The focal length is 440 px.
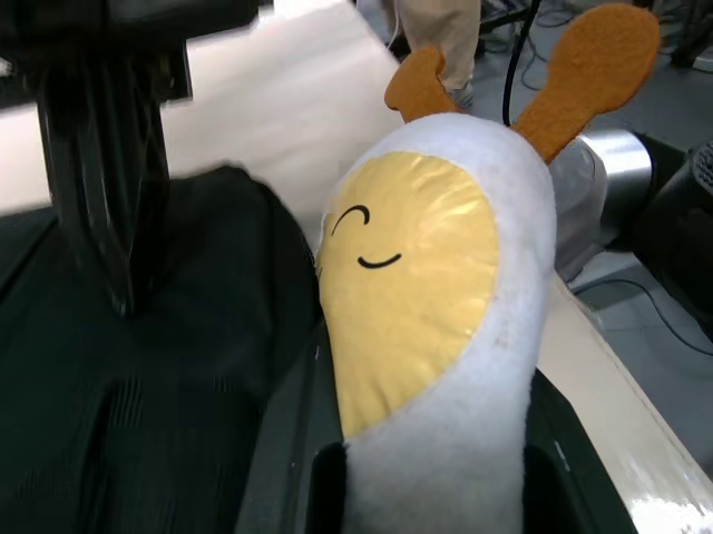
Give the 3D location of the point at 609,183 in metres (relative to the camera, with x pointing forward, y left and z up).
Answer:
(0.294, -0.171, 0.055)

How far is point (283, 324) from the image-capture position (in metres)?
0.12

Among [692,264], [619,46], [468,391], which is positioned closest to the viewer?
[468,391]

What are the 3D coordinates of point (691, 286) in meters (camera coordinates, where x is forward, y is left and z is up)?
(0.263, -0.203, -0.013)

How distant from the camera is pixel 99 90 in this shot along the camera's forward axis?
0.11 m

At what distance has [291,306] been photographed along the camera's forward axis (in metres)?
0.12

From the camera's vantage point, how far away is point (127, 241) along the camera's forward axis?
11.8 centimetres

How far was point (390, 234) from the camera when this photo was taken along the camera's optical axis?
0.223 feet

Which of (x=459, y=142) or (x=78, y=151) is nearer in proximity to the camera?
(x=459, y=142)

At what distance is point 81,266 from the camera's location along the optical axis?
0.387 feet

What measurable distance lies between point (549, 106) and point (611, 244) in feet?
0.84

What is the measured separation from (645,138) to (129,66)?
318 millimetres

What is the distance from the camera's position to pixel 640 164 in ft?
0.95

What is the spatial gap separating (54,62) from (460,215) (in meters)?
0.11

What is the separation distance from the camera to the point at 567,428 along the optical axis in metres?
0.06

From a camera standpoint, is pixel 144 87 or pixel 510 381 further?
pixel 144 87

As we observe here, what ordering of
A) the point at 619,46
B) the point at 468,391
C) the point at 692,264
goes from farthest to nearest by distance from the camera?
1. the point at 692,264
2. the point at 619,46
3. the point at 468,391

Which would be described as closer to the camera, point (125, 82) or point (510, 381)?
point (510, 381)

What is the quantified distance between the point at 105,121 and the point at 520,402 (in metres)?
0.12

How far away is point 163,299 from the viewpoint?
125mm

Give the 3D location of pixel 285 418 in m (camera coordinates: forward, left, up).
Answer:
(0.063, 0.010, -0.022)

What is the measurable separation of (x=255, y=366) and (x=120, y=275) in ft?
0.15

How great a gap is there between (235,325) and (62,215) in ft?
0.17
